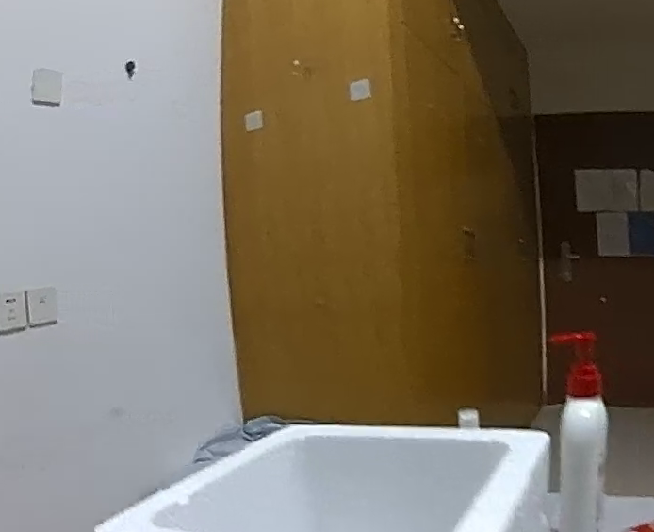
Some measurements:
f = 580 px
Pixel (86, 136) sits 1.37 meters from the camera.
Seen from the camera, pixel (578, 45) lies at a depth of 3.64 meters.
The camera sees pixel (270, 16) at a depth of 1.77 meters.
